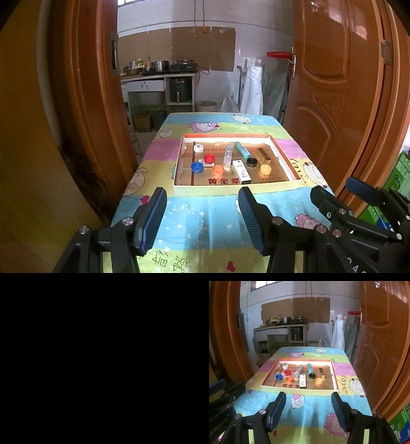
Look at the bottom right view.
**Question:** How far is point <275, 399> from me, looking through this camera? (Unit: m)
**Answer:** 0.3 m

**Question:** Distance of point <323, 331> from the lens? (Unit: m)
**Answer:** 2.1 m

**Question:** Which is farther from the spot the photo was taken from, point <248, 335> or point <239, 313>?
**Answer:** point <248, 335>

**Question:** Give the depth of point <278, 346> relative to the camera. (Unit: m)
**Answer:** 2.0 m

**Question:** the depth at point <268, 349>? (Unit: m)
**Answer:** 2.1 m

